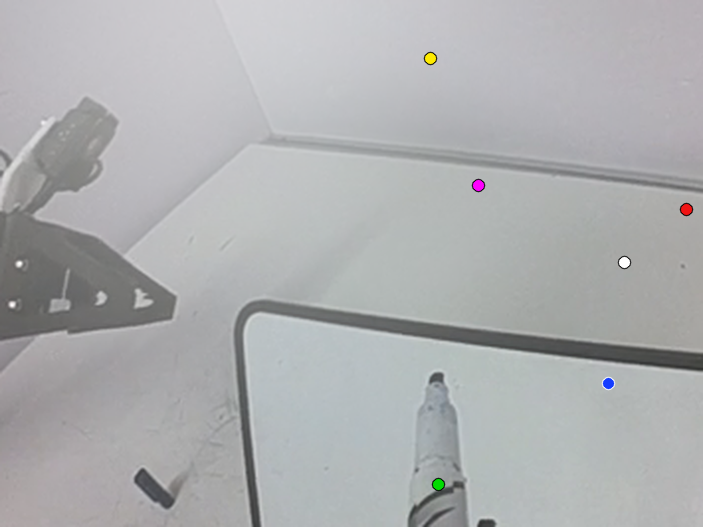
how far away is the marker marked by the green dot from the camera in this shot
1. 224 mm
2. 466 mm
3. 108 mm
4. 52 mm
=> 3.
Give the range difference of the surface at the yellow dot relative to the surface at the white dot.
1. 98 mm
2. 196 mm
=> 2.
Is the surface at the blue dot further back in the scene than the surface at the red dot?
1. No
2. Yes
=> 1.
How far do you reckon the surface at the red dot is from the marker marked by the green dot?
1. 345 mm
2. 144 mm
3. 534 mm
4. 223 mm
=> 3.
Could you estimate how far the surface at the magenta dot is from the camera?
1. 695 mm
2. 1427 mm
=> 1.
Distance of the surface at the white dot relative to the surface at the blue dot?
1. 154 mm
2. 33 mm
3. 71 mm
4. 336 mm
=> 4.
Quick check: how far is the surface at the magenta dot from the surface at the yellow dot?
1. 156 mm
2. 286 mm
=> 1.
